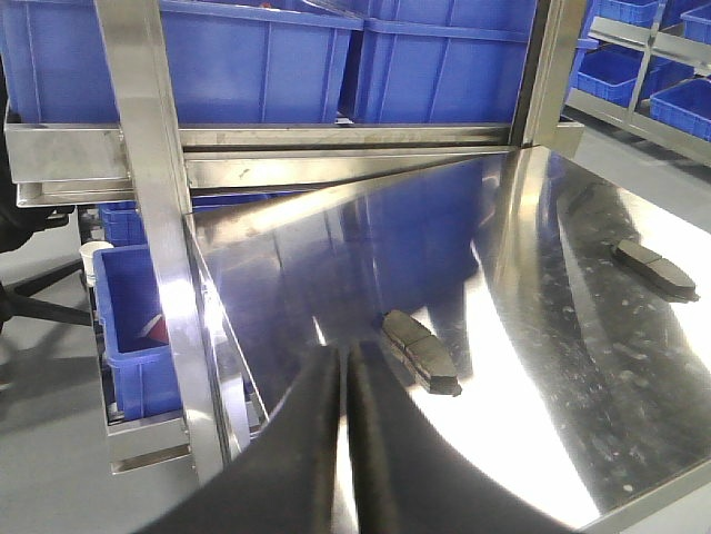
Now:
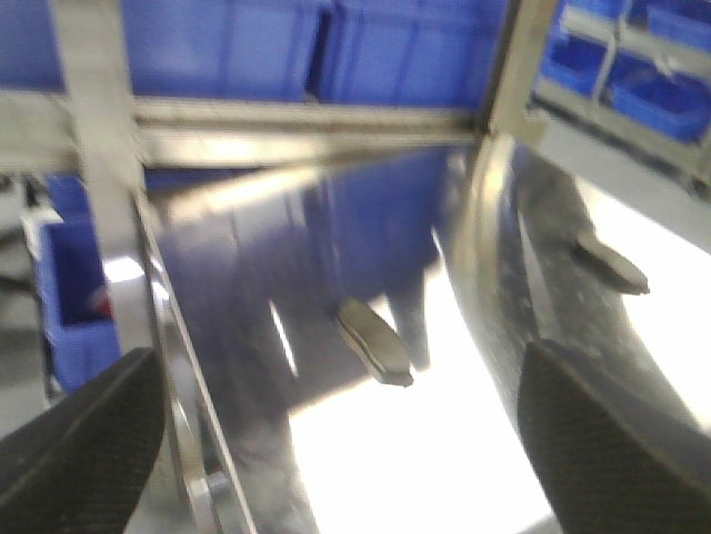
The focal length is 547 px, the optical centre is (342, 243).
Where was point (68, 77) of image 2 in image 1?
[118, 109]
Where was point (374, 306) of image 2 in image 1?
[417, 316]
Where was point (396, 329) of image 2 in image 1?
[439, 338]
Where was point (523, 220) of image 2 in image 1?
[563, 228]
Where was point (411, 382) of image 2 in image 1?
[460, 391]
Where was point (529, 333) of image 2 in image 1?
[573, 339]
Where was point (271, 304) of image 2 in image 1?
[315, 317]
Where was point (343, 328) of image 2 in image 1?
[388, 338]
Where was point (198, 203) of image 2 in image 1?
[242, 222]
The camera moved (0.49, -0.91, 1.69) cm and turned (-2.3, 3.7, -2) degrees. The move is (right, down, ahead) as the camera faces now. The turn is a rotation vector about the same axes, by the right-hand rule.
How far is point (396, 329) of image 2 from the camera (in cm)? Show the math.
In image 1: (439, 338)
Lens distortion: small
With the camera's turn undone = (439, 338) rotated by (2.3, -3.7, 2) degrees = (400, 317)
Shift in y = 317 - 329 = -12 px
Pixels from centre = 317 - 243 = 74 px
Depth = (focal length × move down - pixels from centre × move ahead) / shift = (547 × (-0.91) - 74 × 1.69) / (-12) = (-497.77 - 125.06) / (-12) = -622.83 / (-12) = 51.9 cm
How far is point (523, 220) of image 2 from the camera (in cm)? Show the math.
In image 1: (563, 228)
Lens distortion: small
With the camera's turn undone = (563, 228) rotated by (2.3, -3.7, 2) degrees = (524, 214)
Shift in y = 214 - 220 = -6 px, too small to triangulate
Depth ≈ 70.8 cm
